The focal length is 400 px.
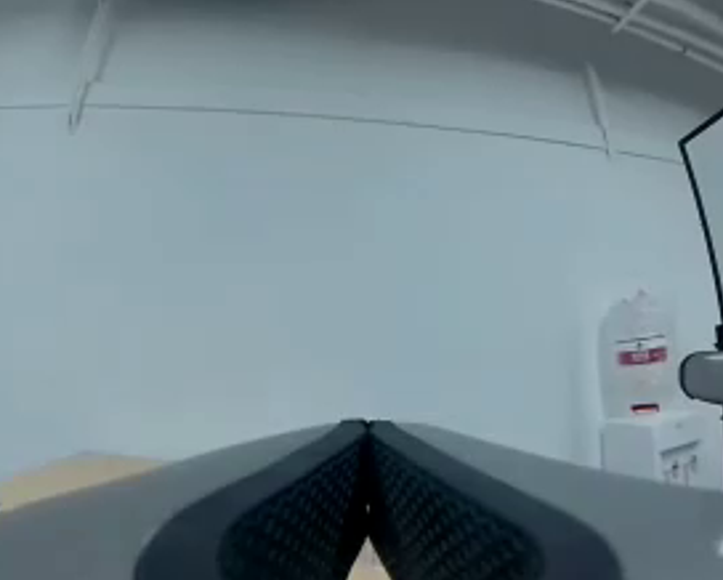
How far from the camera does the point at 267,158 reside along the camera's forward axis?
147.0cm

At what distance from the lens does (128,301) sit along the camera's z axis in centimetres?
128.5

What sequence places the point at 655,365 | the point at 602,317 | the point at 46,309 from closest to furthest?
the point at 46,309 < the point at 655,365 < the point at 602,317

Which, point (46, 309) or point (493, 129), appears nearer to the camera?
point (46, 309)

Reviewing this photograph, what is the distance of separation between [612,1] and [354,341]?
203.8 centimetres

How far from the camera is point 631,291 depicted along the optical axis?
5.400 ft

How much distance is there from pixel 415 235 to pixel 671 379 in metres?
1.13

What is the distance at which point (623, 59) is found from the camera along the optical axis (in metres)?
1.99

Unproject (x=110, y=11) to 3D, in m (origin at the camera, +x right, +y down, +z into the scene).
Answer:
(-1.213, -1.292, 1.439)

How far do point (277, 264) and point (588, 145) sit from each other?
5.304ft

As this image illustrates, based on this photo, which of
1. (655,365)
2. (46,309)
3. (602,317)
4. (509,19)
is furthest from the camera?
(509,19)

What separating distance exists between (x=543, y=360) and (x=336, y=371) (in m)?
0.81

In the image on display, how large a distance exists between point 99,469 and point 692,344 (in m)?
2.44

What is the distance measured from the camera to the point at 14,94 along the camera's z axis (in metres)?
1.32

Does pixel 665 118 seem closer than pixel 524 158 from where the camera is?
No

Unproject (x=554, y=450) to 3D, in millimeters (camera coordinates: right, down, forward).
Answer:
(738, 637, 1446)

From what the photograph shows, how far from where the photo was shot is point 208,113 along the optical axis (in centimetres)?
146.3

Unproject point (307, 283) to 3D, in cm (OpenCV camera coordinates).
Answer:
(-19.2, -2.2, 140.8)

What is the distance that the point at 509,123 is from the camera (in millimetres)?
1705

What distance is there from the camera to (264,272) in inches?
54.67

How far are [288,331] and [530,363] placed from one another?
3.019 ft

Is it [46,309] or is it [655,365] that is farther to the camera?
[655,365]

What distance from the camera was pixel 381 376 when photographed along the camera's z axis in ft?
4.57
